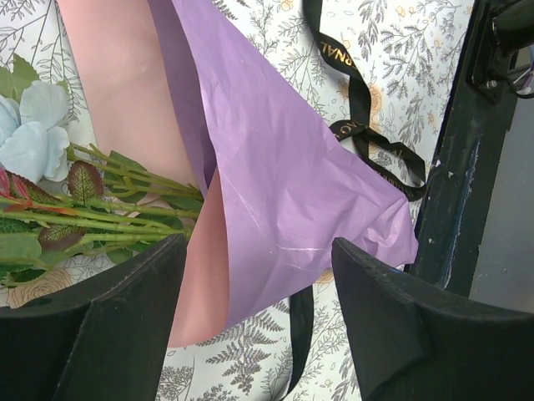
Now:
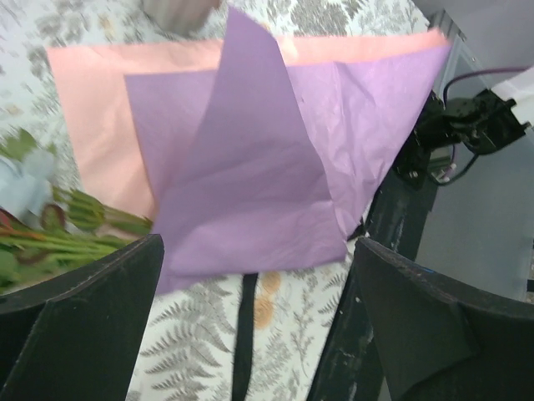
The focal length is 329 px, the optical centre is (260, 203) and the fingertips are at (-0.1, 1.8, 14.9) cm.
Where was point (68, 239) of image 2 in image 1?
[107, 213]
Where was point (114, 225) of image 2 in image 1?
[159, 195]
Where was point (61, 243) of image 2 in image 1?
[97, 219]
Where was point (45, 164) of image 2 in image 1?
[53, 106]
